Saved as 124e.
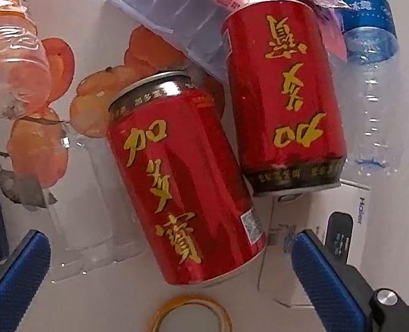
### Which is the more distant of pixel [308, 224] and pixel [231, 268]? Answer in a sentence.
Of the pair pixel [308, 224] and pixel [231, 268], the one farther out is pixel [308, 224].

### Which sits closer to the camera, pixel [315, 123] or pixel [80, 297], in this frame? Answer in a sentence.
Between pixel [315, 123] and pixel [80, 297], the lens is nearest to pixel [315, 123].

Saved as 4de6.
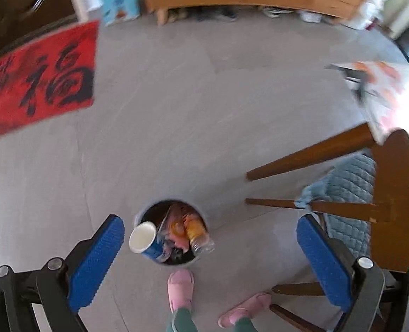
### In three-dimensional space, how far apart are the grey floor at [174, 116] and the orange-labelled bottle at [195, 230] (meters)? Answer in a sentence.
From the grey floor at [174, 116] to the orange-labelled bottle at [195, 230] it is 0.564 metres.

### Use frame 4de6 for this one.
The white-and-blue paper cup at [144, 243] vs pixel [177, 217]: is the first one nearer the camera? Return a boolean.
true

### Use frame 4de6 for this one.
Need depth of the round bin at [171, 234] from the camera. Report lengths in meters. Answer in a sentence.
The round bin at [171, 234] lies at roughly 0.644 metres from the camera.

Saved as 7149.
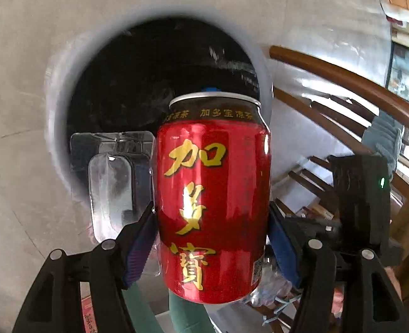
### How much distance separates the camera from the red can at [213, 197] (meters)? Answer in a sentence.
The red can at [213, 197] sits 0.081 metres from the camera.

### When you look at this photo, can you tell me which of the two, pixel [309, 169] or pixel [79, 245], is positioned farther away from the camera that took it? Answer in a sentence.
For pixel [309, 169] versus pixel [79, 245], the deeper object is pixel [309, 169].

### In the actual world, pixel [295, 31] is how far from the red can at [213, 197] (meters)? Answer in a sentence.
Pixel [295, 31] and the red can at [213, 197] are 0.640 metres apart.

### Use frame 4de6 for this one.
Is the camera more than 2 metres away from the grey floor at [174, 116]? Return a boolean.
false

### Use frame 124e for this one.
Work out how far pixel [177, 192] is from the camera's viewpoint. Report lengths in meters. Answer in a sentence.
Seen from the camera, pixel [177, 192] lies at a depth of 0.149 metres.

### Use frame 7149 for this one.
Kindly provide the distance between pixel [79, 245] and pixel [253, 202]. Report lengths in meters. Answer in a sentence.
Measured in 3D, the distance from pixel [79, 245] to pixel [253, 202] is 0.537 metres.

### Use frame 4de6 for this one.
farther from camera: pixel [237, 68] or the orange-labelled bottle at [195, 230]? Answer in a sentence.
Of pixel [237, 68] and the orange-labelled bottle at [195, 230], the more distant from the viewpoint is pixel [237, 68].

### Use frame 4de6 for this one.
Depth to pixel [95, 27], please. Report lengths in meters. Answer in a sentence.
Looking through the camera, pixel [95, 27] is about 1.100 metres away.

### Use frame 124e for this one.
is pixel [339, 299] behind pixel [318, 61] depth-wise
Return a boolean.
false

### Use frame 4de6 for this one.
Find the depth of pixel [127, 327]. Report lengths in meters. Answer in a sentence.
Measured from the camera, pixel [127, 327] is 0.710 metres away.

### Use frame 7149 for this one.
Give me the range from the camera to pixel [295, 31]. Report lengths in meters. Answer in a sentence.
Pixel [295, 31] is at a depth of 0.452 metres.

